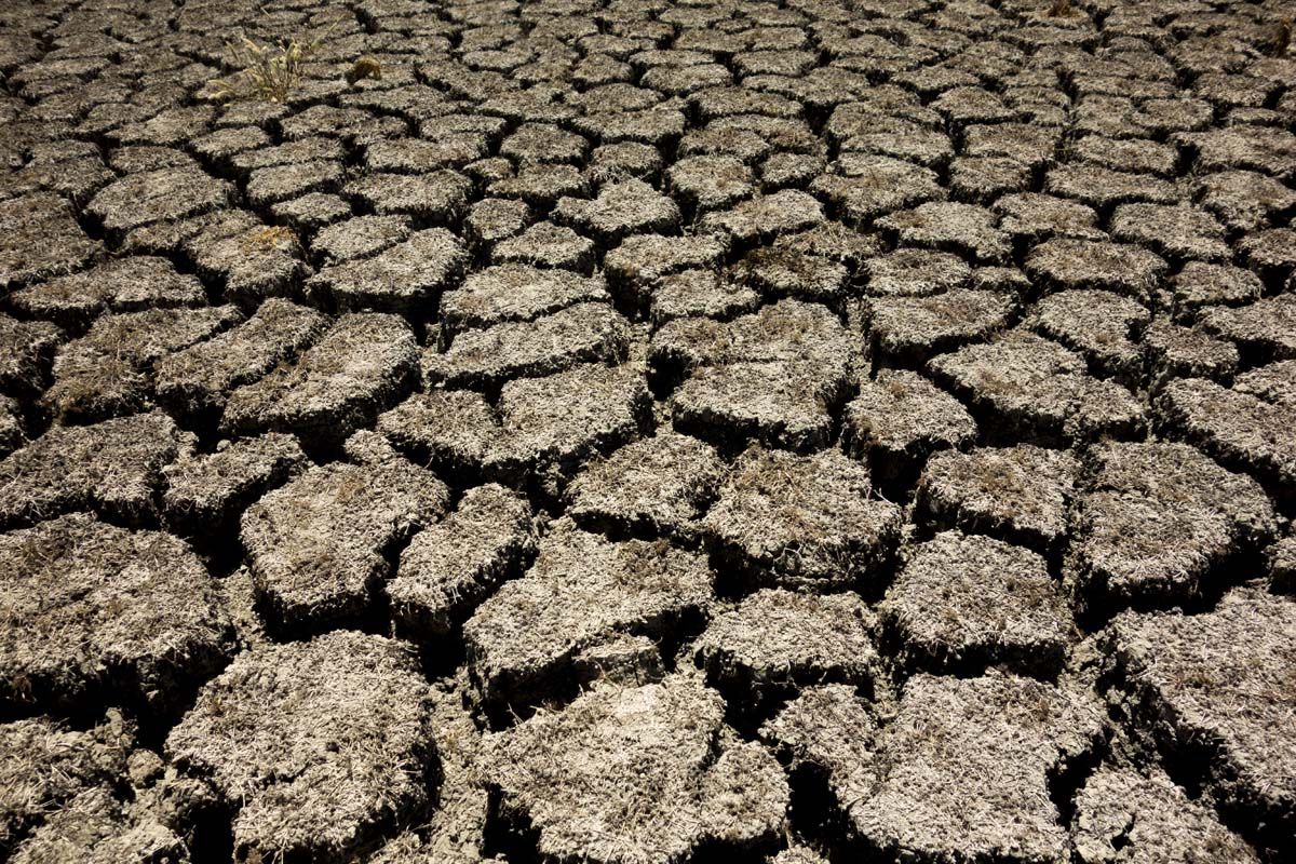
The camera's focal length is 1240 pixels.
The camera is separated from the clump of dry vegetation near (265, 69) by 2687mm.
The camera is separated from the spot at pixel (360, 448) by 1615mm.
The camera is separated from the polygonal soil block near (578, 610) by 1388mm.
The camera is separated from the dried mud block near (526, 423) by 1628mm.
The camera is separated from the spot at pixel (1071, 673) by 1367mm.
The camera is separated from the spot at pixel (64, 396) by 1697mm.
